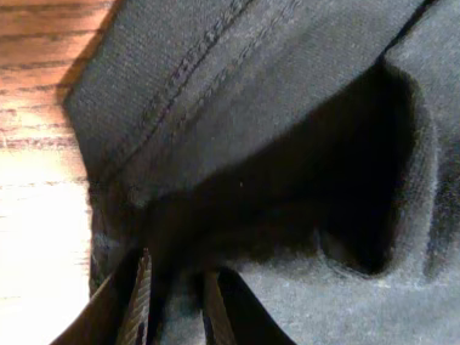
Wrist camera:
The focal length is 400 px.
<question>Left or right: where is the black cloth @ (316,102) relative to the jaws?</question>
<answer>right</answer>
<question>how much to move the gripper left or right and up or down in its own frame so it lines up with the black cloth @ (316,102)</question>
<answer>right 1.4 in, up 1.4 in</answer>
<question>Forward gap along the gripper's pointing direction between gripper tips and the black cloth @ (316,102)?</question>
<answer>0.8 in</answer>
